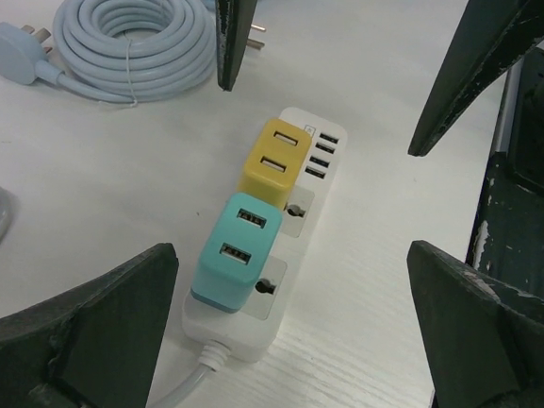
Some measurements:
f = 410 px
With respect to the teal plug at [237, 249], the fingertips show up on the right side of the frame.
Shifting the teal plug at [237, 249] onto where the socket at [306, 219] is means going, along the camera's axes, 3.0 centimeters to the right, 0.9 centimeters up and 6.7 centimeters forward.
